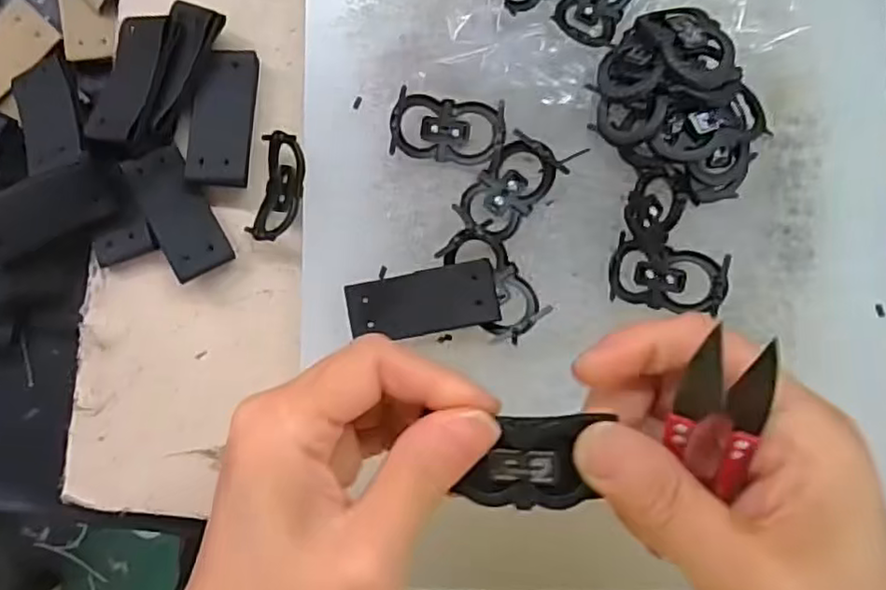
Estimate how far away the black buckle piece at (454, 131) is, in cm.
27.3
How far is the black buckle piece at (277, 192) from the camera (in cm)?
28.7
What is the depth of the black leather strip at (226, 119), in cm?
29.0
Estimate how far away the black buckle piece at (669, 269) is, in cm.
27.4
